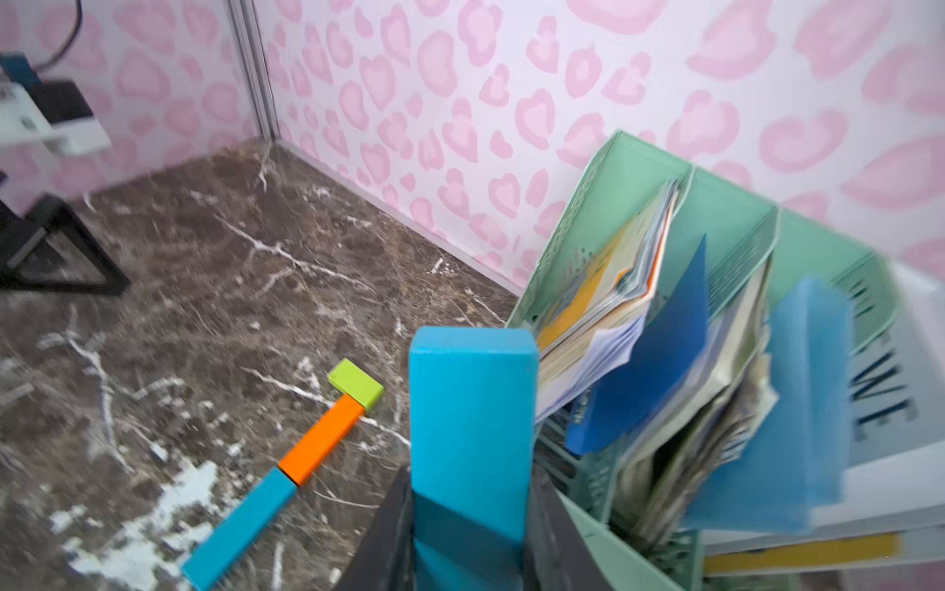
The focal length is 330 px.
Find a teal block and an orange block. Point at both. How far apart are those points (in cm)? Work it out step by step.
Teal block: pixel (474, 368), depth ≈ 7.5 cm
Orange block: pixel (313, 448), depth ≈ 34.3 cm
Offset in the image plane ≈ 20.9 cm
Depth offset = 34.3 − 7.5 = 26.8 cm
Total distance = √(offset in the image plane² + depth offset²) = √(20.9² + 26.8²) = 34.0 cm
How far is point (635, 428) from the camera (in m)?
0.302
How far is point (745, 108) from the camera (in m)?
0.324
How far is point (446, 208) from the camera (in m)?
0.592
